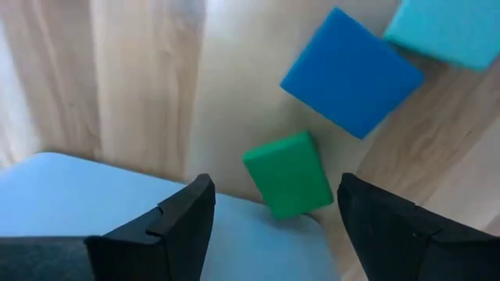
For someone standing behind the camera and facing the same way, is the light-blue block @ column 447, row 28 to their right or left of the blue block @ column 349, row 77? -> Right.
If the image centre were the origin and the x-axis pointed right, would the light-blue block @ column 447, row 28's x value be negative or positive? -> Positive.
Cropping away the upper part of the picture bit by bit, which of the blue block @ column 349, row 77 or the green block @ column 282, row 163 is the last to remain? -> The green block.
